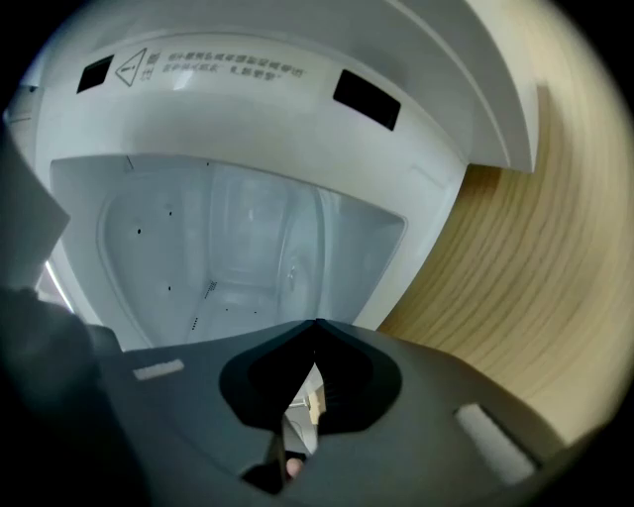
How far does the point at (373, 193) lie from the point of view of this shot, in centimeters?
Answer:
4.8cm
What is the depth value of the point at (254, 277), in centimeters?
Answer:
34.8cm
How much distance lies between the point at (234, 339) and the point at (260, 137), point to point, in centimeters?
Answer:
9.2cm
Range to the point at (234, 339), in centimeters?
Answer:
6.9cm
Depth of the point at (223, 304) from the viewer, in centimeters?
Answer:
30.5cm
